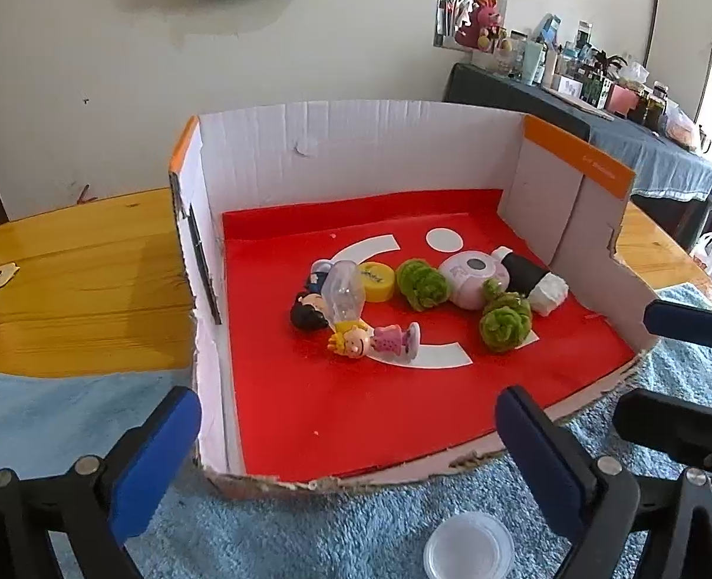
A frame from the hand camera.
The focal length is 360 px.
the open cardboard box at (570, 206) depth estimate: 252 millimeters
proximity winner the yellow lid at (375, 280) vs the blonde doll at (375, 339): the blonde doll
Euclidean distance pixel (535, 36) to the blonde doll at (375, 339): 1483 millimeters
line length the wooden table at (70, 290) to pixel (356, 409): 256 millimeters
pixel (356, 409) or the wooden table at (70, 290) in front: pixel (356, 409)
greater camera distance (pixel (471, 515), the pink round case at (471, 278)): the pink round case at (471, 278)
3D dist the open cardboard box at (570, 206) to the pink round case at (471, 278): 117 millimeters
